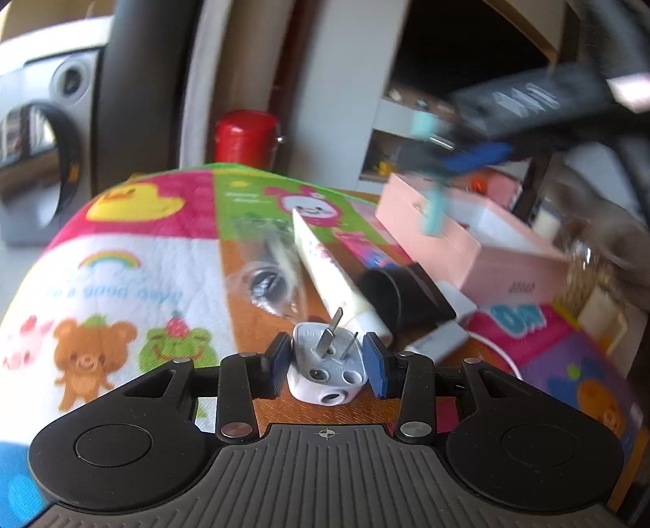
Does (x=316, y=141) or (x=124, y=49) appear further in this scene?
(x=316, y=141)

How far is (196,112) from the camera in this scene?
0.944 m

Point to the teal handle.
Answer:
(434, 207)

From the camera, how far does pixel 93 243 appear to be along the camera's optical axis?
0.695 ft

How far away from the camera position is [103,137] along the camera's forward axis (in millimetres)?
851

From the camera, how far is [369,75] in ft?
4.862

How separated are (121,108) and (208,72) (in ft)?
1.166

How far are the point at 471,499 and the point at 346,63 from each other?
1.811 meters

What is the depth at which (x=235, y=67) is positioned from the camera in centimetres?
112.4

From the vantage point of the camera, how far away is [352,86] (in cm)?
149.9

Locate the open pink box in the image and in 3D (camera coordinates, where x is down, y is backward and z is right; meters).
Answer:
[466,243], at (-0.022, -0.251, 0.126)

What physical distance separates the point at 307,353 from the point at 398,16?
1.945 metres

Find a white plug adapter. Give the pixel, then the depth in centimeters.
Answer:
[327,359], 13.2 centimeters

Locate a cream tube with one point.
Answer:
(325, 264)

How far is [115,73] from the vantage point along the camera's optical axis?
0.733m

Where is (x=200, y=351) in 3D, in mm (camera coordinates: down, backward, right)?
(49, -164, -74)

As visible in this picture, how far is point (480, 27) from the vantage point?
1468 mm

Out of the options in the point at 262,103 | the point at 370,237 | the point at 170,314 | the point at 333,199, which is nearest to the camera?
the point at 170,314

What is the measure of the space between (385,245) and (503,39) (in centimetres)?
249.6

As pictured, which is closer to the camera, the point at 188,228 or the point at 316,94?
the point at 188,228

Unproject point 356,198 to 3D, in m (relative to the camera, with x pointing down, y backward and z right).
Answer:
(-0.110, -0.478, 0.050)
